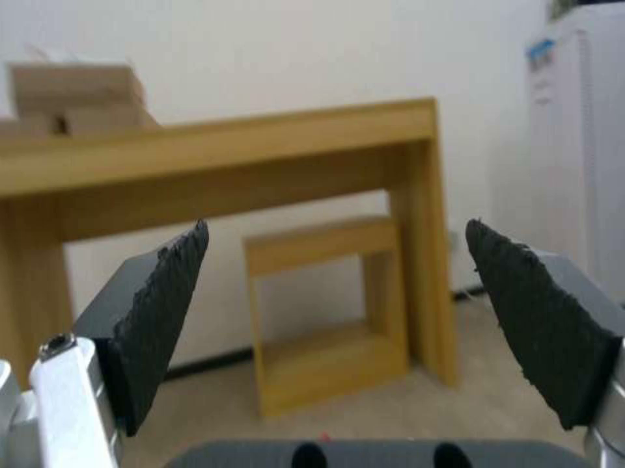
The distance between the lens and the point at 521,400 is 100.8 cm.
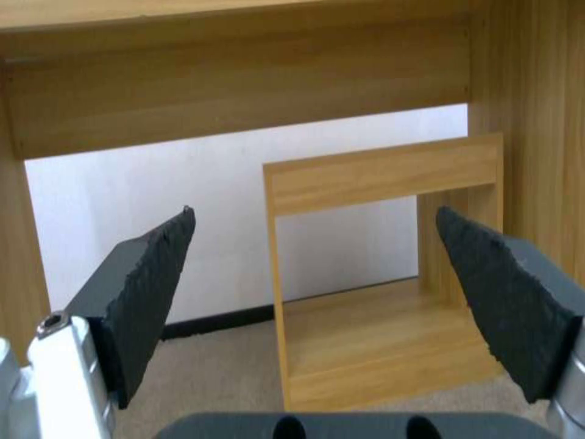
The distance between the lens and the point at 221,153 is 112.9 cm.
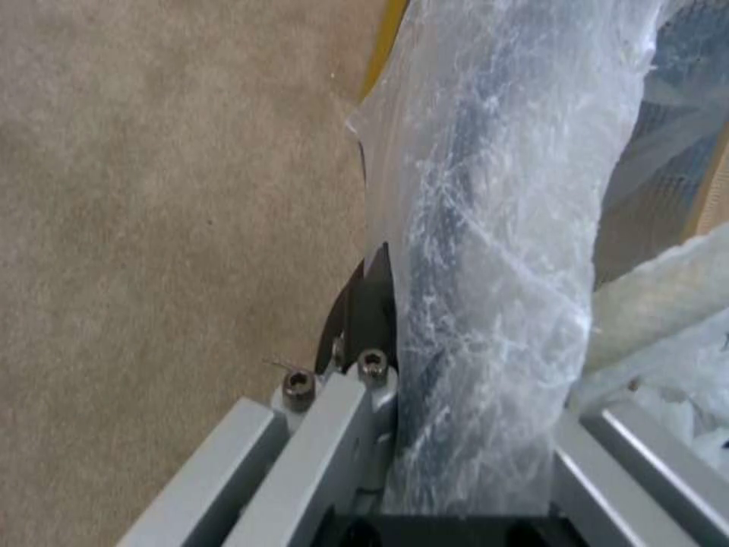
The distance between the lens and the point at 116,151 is 45.8 cm.
